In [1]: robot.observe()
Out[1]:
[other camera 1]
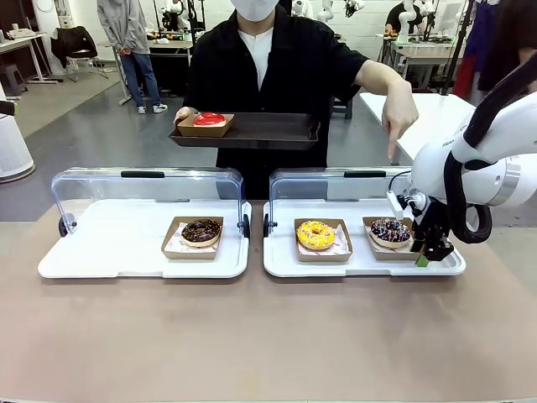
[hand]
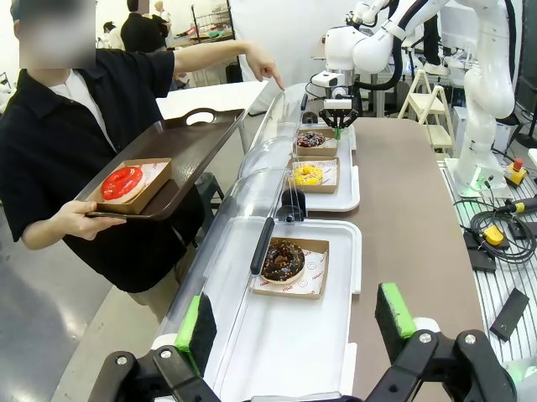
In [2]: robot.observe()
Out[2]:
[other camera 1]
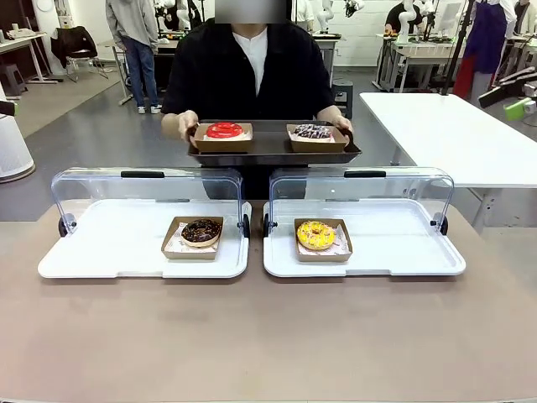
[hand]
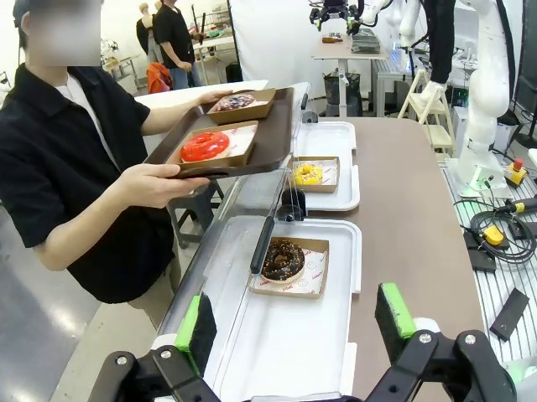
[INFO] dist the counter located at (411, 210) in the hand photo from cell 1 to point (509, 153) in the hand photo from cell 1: 231 centimetres
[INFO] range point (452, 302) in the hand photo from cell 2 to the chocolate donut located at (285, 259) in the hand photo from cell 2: 34 centimetres
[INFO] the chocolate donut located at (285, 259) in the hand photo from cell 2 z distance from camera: 58 centimetres
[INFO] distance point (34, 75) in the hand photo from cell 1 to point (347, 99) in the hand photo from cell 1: 76 centimetres
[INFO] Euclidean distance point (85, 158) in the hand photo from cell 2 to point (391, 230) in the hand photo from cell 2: 64 centimetres
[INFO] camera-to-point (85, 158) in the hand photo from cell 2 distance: 49 centimetres
